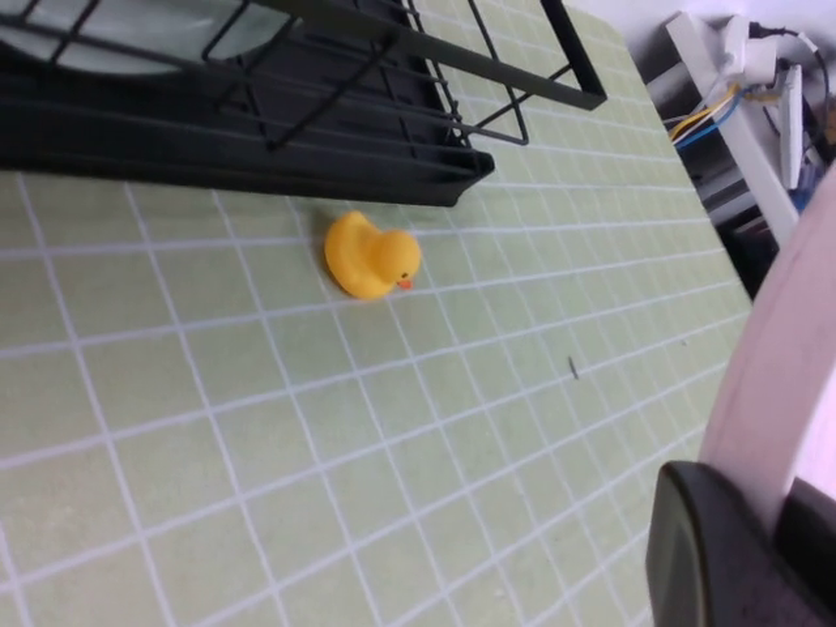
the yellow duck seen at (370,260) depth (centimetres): 43.3
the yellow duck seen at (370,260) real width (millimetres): 52
